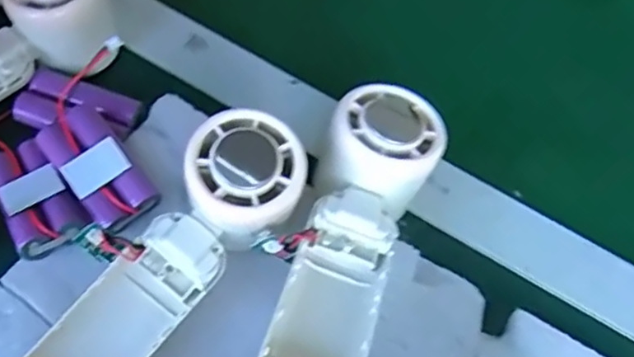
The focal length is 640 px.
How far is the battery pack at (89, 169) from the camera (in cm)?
33.7
